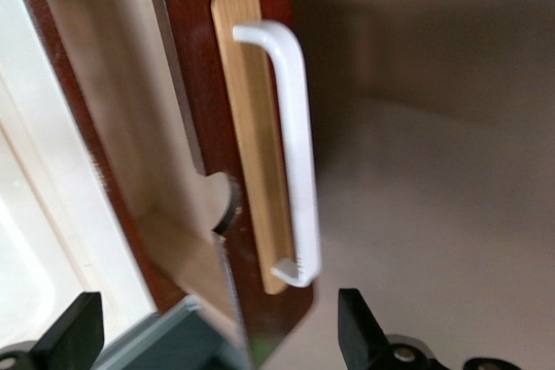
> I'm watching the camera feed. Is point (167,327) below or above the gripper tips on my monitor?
below
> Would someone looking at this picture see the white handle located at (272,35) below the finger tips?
no
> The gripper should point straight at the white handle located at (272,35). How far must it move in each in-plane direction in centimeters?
right 2.4 centimetres, then up 10.0 centimetres
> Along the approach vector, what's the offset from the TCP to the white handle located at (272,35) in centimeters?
3.4 centimetres
